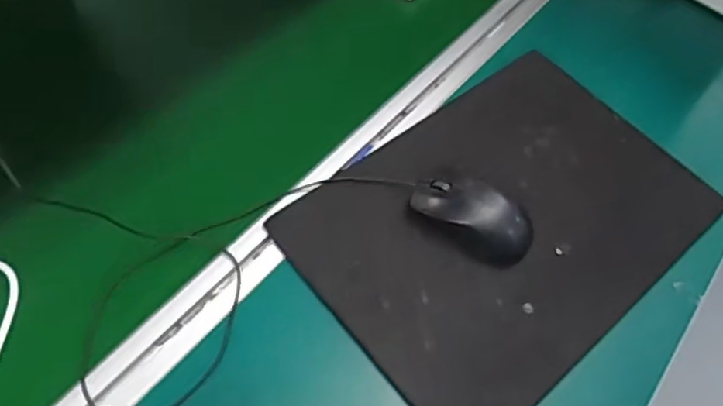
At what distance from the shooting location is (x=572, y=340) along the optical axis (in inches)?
18.51

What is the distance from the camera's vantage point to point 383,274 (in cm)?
48.6

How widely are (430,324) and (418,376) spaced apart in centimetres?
4.1

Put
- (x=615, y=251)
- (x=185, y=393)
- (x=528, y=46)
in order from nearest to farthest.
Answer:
(x=185, y=393) → (x=615, y=251) → (x=528, y=46)

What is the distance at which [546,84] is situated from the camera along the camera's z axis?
0.627 metres

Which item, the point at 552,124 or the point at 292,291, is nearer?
the point at 292,291

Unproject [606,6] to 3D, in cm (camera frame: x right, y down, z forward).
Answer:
(30.3, -24.3, 70.7)

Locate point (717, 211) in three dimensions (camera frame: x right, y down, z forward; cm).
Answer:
(33.5, 0.9, 53.8)

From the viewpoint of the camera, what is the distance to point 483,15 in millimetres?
690

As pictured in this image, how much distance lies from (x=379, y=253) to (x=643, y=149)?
283 mm

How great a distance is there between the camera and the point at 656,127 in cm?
58.0

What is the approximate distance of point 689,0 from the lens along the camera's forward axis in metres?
0.728

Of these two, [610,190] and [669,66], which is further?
[669,66]

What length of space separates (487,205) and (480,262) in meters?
0.050

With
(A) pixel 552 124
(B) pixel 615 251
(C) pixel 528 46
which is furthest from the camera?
(C) pixel 528 46

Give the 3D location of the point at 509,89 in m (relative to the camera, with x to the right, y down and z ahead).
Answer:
(0.154, -0.118, 0.606)

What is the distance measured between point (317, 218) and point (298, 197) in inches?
1.13

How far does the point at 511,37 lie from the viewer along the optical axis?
65.4 cm

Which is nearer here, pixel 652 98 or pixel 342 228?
pixel 342 228

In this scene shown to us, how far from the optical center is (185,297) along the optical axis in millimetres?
495

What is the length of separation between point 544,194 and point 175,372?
13.25 inches

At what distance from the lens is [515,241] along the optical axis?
496mm

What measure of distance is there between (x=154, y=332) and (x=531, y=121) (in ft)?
1.280
